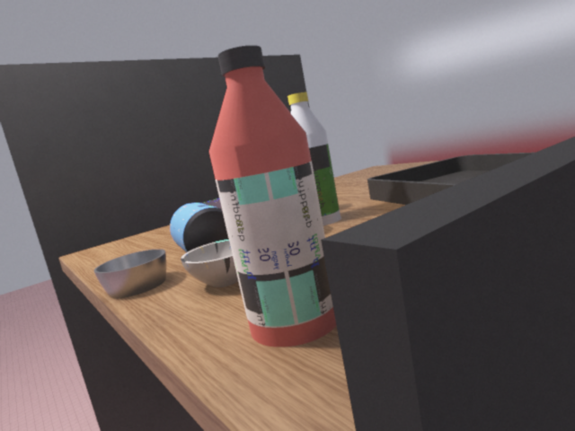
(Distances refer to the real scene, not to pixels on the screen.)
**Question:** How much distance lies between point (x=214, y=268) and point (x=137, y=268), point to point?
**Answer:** 0.11 meters.

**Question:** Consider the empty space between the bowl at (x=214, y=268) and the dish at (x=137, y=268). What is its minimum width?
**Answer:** 0.04 meters.

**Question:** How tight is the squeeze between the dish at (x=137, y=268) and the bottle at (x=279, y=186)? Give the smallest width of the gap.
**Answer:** 0.18 meters.

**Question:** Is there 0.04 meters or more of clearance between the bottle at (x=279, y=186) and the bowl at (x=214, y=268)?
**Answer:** Yes.

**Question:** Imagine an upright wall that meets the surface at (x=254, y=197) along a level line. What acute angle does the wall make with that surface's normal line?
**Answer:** 90°.

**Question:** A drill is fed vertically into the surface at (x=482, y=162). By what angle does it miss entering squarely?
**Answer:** 90°.

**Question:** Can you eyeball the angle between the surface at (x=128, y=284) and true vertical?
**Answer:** 14°.

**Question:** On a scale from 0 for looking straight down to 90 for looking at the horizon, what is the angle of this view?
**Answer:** 79°.

